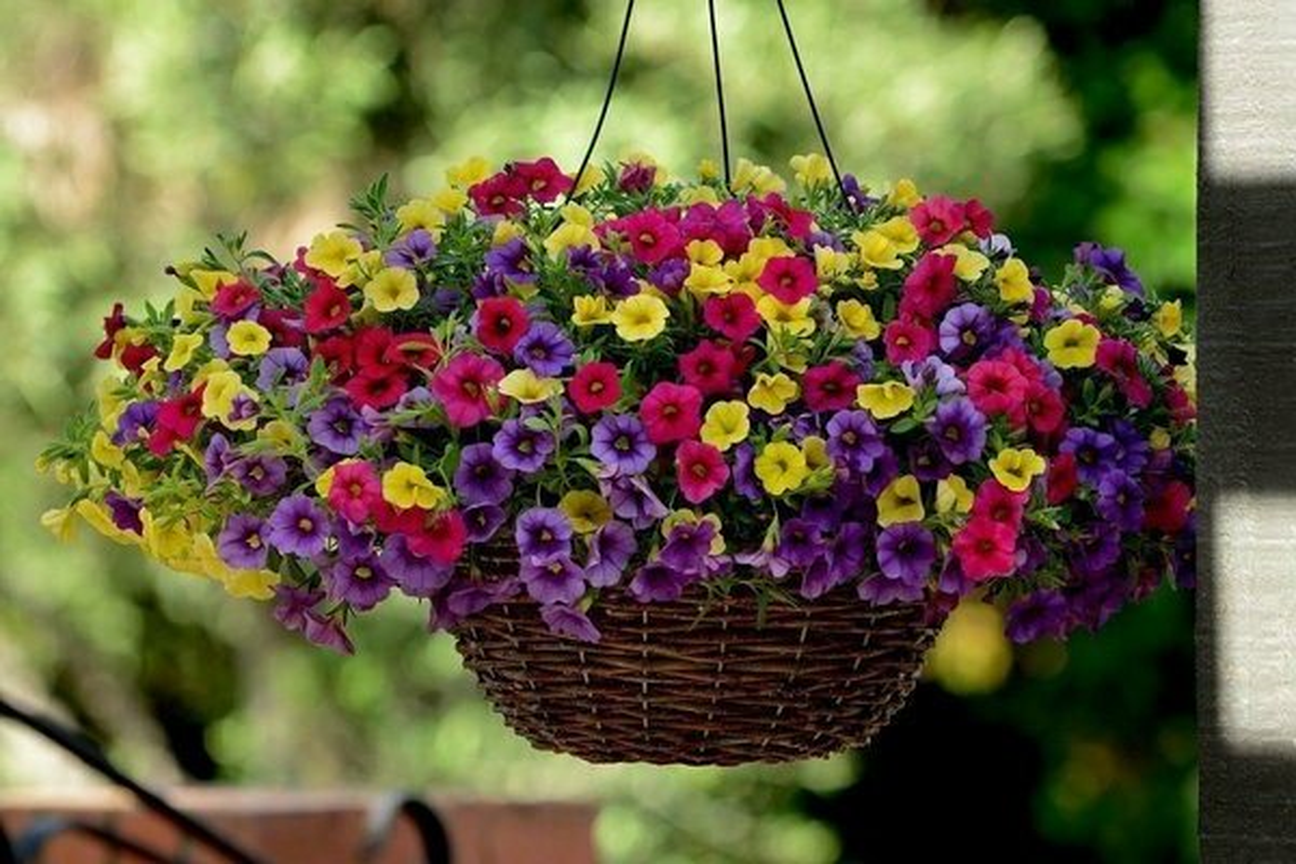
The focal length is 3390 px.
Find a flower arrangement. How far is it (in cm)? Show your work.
Location: (646, 407)
Edge pixels: (85, 415), (1191, 407)
Apparent span = √((1191 − 85)² + (415 − 407)²) = 1106 px
Real span ≈ 64.0 cm
Distance = focal length × real span ÷ apparent span = 3390 × 64.0 ÷ 1106 = 196.2 cm
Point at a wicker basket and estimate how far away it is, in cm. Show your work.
Location: (698, 677)
Edge pixels: (478, 677), (919, 668)
Apparent span = √((919 − 478)² + (677 − 668)²) = 441 px
Real span ≈ 26.0 cm
Distance = focal length × real span ÷ apparent span = 3390 × 26.0 ÷ 441 = 199.9 cm
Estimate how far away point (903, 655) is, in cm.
205.5
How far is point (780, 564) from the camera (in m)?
1.898
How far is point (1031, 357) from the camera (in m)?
1.985
